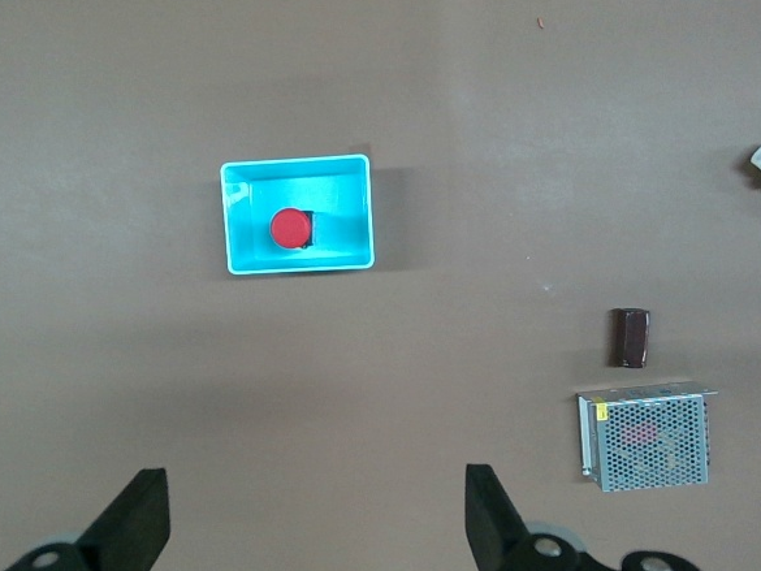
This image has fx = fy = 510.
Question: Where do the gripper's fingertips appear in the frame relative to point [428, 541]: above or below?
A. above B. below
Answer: A. above

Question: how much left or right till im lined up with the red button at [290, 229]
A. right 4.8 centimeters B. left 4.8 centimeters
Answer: B. left 4.8 centimeters

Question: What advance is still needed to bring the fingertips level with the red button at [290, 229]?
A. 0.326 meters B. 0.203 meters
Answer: A. 0.326 meters

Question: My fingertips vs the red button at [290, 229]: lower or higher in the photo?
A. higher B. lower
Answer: B. lower

